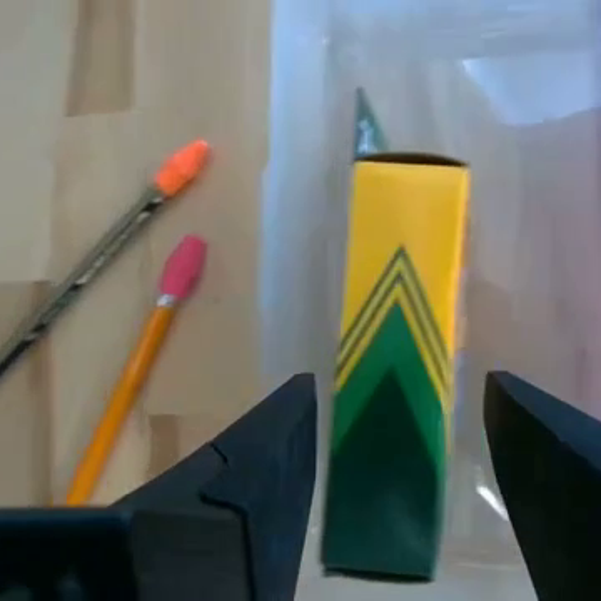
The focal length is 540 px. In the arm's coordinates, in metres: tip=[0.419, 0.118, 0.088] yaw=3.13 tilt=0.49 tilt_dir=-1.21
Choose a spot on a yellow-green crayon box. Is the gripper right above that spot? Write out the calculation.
Yellow-green crayon box: at (393, 409)
Going straight down, the gripper lands at: (409, 394)
Gap right in the image ≈ -0.003 m
Gap up in the image ≈ -0.003 m
Image right, in the arm's axes = (cos(yaw), sin(yaw)) = (cos(3.13), sin(3.13)) = (-1.000, 0.012)
Image up, in the arm's axes = (-sin(yaw), cos(yaw)) = (-0.012, -1.000)
Move = gap right × image right + gap up × image up = -0.003 × (-1.000, 0.012) + (-0.003) × (-0.012, -1.000) = (0.003, 0.003) m
Goal = tip + move = (0.419, 0.118) + (0.003, 0.003) = (0.422, 0.121) m
Length of the move = √(0.003² + 0.003²) = 0.004 m
Lined up (within 0.02 m)? 0.004 < 0.02, so yes
